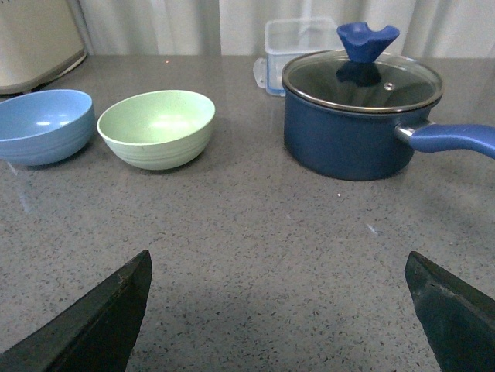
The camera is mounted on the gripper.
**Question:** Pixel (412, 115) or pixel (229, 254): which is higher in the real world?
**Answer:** pixel (412, 115)

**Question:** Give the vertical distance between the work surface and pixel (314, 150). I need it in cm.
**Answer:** 3.1 cm

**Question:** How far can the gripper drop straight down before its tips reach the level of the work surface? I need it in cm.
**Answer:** 12.8 cm

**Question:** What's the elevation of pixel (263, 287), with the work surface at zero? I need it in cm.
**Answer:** 0.0 cm

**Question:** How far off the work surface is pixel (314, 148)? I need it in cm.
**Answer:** 3.3 cm

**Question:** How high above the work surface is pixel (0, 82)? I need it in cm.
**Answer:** 3.3 cm

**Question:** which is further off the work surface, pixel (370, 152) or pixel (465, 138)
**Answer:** pixel (465, 138)

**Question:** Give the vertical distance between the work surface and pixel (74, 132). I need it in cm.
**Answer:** 4.2 cm

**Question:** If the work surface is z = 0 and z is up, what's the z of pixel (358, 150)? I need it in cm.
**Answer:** 4.3 cm

